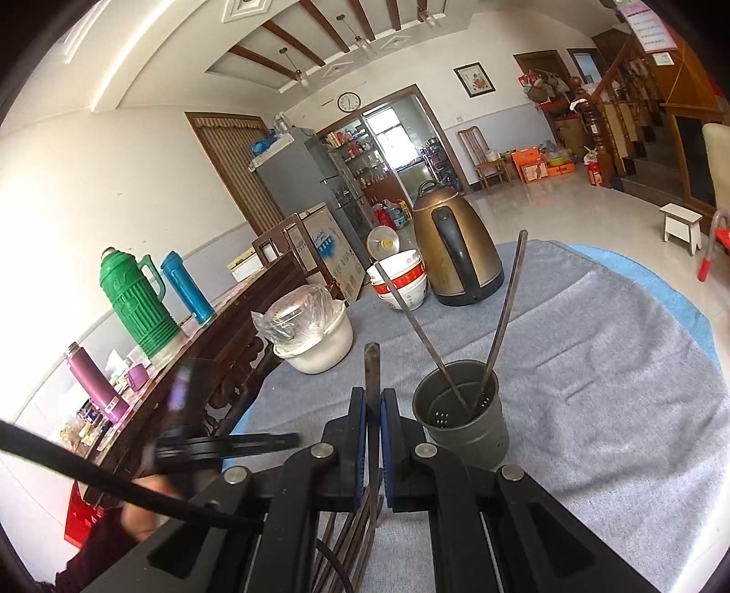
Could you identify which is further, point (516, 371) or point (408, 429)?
point (516, 371)

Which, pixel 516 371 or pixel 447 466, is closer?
pixel 447 466

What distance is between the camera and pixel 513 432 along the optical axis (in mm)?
267

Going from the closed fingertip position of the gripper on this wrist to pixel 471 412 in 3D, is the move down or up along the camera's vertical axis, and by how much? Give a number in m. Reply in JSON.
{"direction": "down", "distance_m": 0.056}

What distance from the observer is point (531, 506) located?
49 mm

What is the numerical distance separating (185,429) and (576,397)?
1.303ft

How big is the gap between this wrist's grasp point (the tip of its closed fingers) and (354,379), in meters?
0.382

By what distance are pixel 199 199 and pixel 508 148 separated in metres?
4.293

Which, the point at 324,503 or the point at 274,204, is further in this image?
the point at 274,204

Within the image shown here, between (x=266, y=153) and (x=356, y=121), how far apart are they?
2.091 metres

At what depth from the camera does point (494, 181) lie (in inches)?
143.86

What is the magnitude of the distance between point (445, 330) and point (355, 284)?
207.9cm

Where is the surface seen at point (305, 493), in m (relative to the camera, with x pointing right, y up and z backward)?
(-0.016, -0.044, -0.061)

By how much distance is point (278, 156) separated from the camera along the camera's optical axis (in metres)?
2.497

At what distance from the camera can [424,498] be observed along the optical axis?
63 mm

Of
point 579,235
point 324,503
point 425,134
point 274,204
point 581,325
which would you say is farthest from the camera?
point 425,134

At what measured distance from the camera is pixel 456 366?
265 mm

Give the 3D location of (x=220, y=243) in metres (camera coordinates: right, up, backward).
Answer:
(-1.201, 0.632, -1.982)

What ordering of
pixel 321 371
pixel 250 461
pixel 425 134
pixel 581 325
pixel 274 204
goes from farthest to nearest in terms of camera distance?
pixel 425 134, pixel 274 204, pixel 321 371, pixel 250 461, pixel 581 325

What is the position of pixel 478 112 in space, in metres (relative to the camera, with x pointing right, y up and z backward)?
(1.711, 3.275, -3.231)

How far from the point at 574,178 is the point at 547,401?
3.800 metres

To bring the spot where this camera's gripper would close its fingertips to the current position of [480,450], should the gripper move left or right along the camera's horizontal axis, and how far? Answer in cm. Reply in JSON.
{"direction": "right", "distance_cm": 10.1}

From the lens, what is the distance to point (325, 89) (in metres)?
3.308

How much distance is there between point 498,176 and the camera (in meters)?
3.585

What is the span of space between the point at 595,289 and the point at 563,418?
249 millimetres

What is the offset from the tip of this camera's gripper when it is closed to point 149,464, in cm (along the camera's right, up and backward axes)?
(-17.1, -7.4, -1.6)

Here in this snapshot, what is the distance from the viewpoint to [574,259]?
0.439m
